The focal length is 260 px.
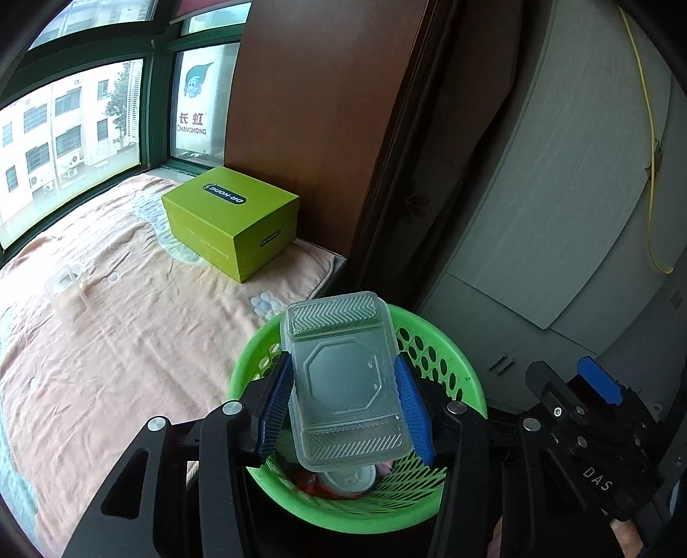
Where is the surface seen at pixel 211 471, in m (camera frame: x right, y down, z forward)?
(-0.033, 0.045, 0.049)

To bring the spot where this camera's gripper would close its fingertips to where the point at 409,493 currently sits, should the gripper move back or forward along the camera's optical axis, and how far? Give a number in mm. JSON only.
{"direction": "forward", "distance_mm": 93}

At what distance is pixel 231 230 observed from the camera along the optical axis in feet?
1.036

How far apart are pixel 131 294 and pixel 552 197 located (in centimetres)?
81.8

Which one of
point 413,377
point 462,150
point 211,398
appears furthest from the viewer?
point 462,150

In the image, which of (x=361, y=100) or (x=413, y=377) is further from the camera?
(x=361, y=100)

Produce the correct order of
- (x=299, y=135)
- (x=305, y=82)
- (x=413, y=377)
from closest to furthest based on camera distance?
(x=413, y=377)
(x=305, y=82)
(x=299, y=135)

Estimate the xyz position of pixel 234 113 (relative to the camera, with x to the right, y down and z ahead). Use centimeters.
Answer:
(-19.7, -32.4, 37.0)

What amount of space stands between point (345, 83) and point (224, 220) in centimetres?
26.0

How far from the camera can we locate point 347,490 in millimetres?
304

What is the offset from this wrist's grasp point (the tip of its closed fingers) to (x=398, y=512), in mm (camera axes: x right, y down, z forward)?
(48, 155, 35)

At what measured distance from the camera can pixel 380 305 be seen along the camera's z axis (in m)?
0.143

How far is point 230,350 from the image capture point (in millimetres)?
291

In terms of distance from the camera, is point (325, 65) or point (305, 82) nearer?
point (325, 65)

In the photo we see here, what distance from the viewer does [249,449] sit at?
2.48 inches

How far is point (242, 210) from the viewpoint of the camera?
0.348 m

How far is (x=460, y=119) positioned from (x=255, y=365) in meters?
0.661

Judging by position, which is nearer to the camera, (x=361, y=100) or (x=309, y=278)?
(x=361, y=100)

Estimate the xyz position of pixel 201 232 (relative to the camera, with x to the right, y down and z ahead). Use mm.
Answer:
(-210, -89, 347)

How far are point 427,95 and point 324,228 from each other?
441mm

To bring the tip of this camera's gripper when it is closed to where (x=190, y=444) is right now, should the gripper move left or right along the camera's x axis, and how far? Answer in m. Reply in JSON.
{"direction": "left", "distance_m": 0.048}

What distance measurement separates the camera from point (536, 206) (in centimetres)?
45.0

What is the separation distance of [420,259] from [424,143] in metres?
0.356

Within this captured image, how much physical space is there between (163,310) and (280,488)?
27.7 cm

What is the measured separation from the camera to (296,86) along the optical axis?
310 millimetres

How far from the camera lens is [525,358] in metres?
0.705

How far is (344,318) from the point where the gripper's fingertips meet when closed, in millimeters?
23
